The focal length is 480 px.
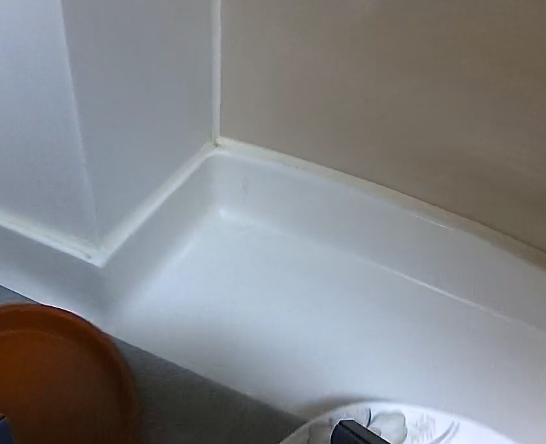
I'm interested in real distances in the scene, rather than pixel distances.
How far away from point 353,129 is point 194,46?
0.380 ft

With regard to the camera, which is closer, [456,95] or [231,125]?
[456,95]

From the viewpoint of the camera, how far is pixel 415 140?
310 millimetres

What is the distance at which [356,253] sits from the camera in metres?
0.358

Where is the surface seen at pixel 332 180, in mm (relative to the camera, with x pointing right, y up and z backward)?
(42, 29, -343)

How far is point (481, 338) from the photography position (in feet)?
1.029

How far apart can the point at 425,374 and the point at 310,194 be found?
0.146 m

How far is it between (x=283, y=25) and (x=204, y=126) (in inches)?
3.87

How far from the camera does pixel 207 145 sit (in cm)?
36.1

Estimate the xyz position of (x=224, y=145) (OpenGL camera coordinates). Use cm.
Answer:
(-3.4, 5.7, -36.3)

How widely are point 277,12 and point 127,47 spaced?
10.4 cm

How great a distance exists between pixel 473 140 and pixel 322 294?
14.4 cm

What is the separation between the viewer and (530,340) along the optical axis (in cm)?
31.6

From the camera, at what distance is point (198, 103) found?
13.12 inches

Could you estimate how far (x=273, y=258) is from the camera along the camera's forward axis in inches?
13.77

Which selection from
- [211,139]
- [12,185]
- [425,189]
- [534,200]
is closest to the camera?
[12,185]

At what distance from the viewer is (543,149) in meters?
0.273

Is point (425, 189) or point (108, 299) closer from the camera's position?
point (108, 299)

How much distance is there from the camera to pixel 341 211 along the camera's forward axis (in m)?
0.349

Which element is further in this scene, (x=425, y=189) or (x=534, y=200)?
(x=425, y=189)

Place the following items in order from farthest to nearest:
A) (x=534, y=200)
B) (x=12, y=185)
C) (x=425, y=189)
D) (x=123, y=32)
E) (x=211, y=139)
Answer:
1. (x=211, y=139)
2. (x=425, y=189)
3. (x=534, y=200)
4. (x=12, y=185)
5. (x=123, y=32)

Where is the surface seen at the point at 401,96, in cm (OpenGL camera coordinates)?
(8.3, 8.0, -29.7)
